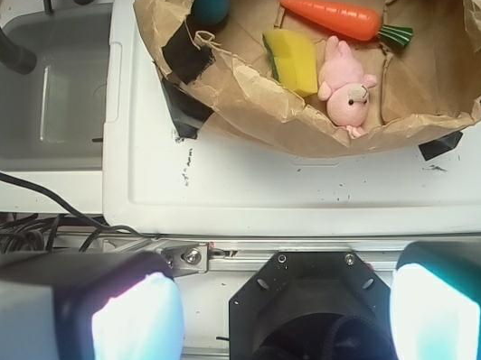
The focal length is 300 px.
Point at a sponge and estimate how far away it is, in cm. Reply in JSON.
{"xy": [293, 61], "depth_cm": 25.4}
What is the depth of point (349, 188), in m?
0.28
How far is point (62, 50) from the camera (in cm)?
29.8
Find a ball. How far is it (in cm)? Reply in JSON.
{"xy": [211, 0], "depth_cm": 25.9}
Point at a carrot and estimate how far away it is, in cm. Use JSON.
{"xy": [339, 17], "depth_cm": 26.7}
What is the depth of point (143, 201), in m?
0.28
